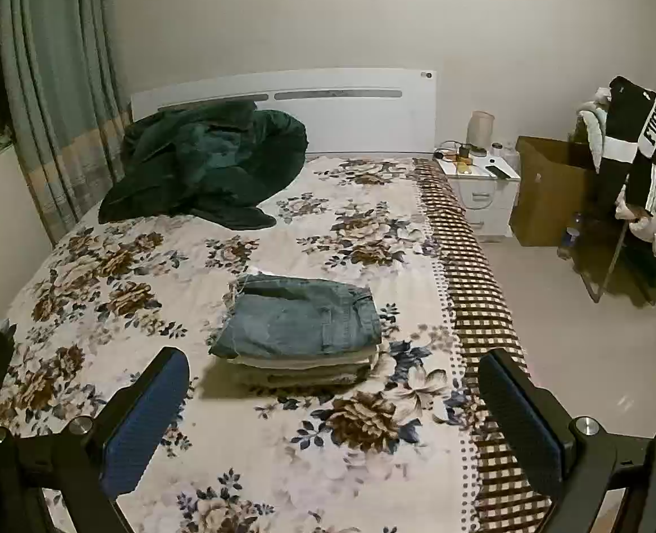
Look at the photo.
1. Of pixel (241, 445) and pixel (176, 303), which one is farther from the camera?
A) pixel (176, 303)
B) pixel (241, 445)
A
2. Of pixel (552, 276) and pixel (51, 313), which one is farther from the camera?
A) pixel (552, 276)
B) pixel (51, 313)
A
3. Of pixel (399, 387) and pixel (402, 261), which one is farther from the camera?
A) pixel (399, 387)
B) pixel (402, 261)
B
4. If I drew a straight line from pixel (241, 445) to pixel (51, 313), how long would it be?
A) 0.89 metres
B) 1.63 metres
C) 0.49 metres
A
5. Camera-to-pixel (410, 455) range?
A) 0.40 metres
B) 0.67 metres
B
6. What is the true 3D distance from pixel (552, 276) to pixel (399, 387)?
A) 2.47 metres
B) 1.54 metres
B
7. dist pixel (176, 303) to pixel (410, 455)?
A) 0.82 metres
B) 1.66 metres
A
